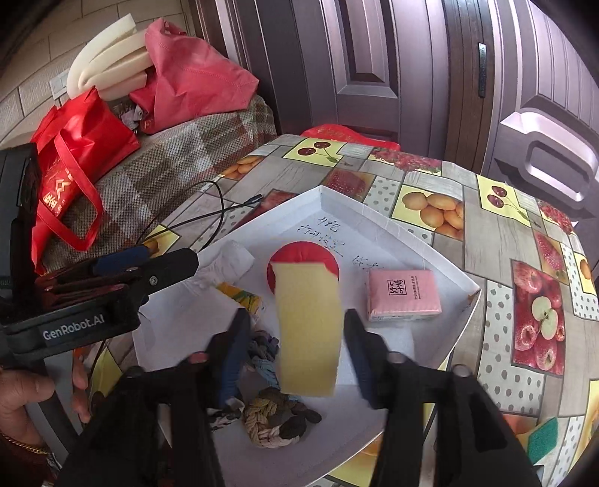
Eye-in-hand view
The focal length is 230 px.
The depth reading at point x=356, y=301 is 233 mm.
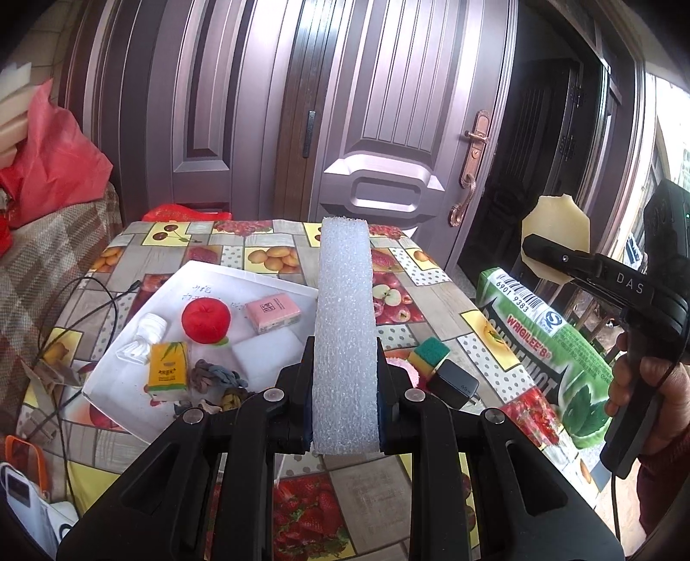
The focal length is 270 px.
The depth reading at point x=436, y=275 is 617 mm.
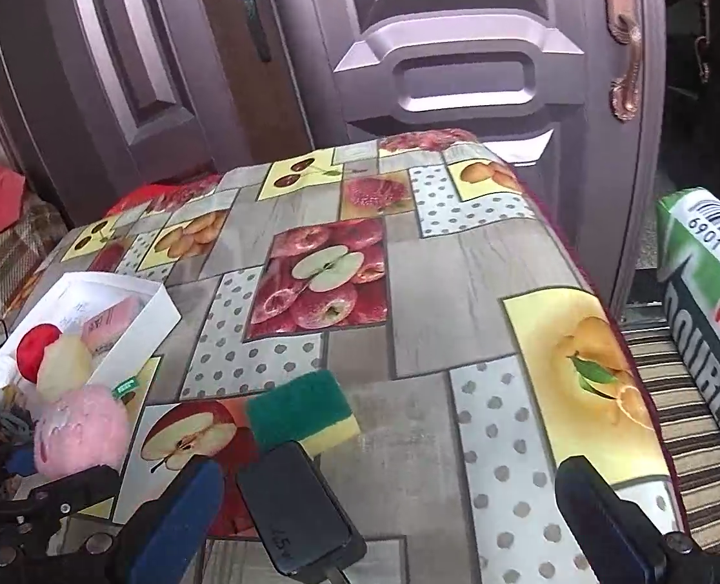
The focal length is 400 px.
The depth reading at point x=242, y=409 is 263 mm.
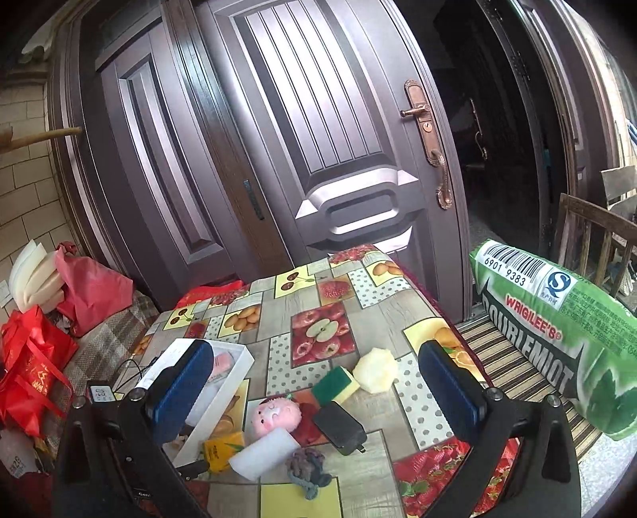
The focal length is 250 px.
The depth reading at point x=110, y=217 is 727 mm.
